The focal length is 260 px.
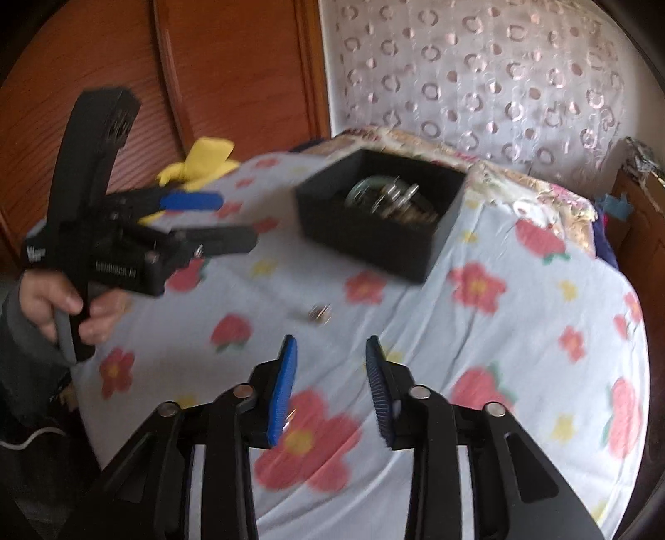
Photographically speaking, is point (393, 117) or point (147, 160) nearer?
point (147, 160)

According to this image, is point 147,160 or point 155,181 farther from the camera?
point 147,160

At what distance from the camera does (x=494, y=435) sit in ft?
0.170

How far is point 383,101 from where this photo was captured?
168.7 cm

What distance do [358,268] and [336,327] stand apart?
6.1cm

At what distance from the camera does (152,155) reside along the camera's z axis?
626 mm

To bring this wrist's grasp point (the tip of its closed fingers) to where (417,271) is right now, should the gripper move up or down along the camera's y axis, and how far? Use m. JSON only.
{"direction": "up", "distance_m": 0.043}

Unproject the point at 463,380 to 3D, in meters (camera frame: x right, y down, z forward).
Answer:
(0.086, 0.066, 0.143)

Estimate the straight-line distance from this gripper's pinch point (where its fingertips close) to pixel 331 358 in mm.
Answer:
40

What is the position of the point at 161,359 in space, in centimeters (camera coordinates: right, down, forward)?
(-14.0, 6.6, 17.0)

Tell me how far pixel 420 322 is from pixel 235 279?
16.2cm

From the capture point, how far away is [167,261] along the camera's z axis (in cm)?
9.6

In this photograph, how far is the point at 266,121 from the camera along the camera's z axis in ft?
3.086

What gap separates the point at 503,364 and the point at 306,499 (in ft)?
0.506

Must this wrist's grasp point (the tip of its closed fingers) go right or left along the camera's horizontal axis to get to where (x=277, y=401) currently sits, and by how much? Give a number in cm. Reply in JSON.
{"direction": "left", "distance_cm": 1.8}

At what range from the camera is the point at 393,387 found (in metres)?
0.079

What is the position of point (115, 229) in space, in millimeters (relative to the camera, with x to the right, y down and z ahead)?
(-113, -27, 97)

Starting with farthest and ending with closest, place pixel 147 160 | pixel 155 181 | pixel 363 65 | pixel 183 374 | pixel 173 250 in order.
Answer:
pixel 363 65
pixel 147 160
pixel 155 181
pixel 183 374
pixel 173 250

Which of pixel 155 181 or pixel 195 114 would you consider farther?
pixel 195 114

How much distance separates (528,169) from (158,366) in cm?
221.4

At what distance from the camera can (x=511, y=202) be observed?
2.493ft

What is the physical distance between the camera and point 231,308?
0.661 ft

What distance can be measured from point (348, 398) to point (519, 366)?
125mm

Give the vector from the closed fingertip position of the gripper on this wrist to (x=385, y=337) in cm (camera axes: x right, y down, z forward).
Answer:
(3.6, 0.3, 4.3)

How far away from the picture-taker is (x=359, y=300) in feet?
0.644

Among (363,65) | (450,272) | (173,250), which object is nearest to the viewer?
(173,250)

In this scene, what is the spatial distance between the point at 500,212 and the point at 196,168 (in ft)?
2.333
